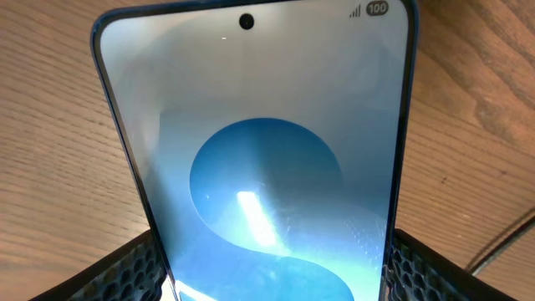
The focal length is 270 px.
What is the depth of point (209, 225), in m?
0.084
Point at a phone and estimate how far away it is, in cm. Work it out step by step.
Location: (257, 87)
Edge pixels: (125, 150), (403, 150)
Span in the image = 403 - 125 = 278 px
True span ≈ 7.7 cm
Depth = focal length · true span / span in the image = 270 · 7.7 / 278 = 7.5 cm
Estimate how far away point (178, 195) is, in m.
0.081
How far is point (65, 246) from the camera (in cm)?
16.7
